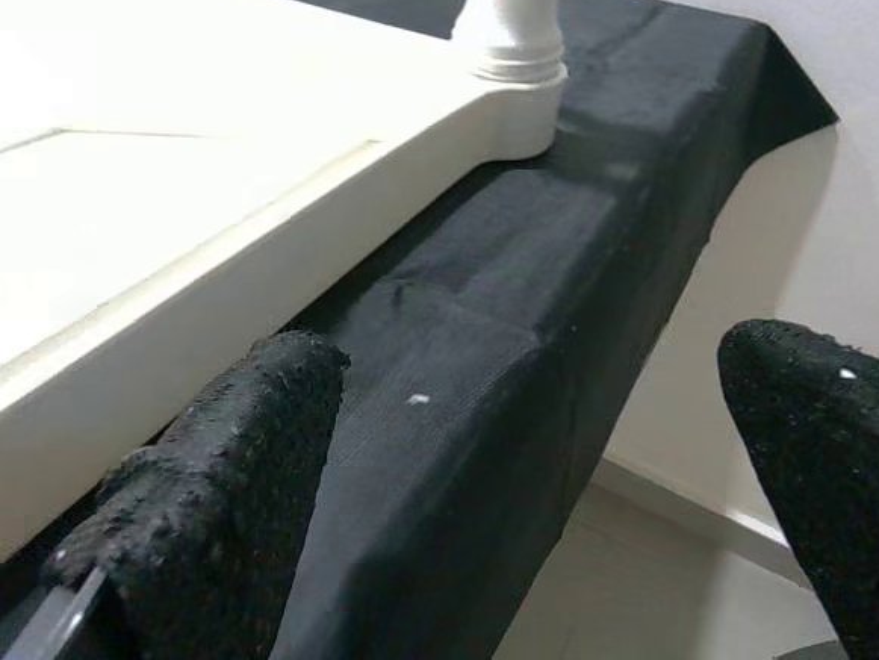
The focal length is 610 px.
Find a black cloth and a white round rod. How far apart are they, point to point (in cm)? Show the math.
Black cloth: at (500, 327), depth ≈ 19.5 cm
White round rod: at (509, 32), depth ≈ 23.2 cm
Offset across the image ≈ 11.2 cm
Depth offset = 23.2 − 19.5 = 3.7 cm
Distance = √(offset across the image² + depth offset²) = √(11.2² + 3.7²) = 11.8 cm
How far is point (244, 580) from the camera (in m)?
0.065
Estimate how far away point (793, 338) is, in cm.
8.5
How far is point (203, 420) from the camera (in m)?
0.069
